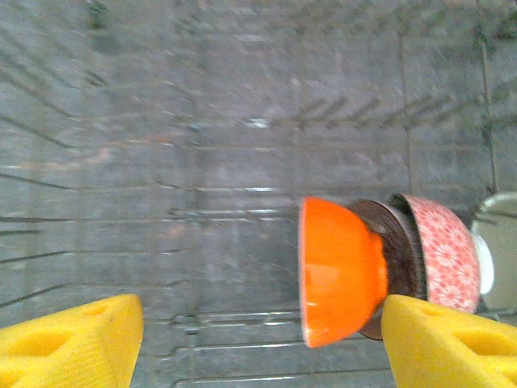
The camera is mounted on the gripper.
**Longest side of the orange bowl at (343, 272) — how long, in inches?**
About 3.6 in, I think.

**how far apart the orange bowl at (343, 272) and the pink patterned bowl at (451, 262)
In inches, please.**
It's about 2.8 in.

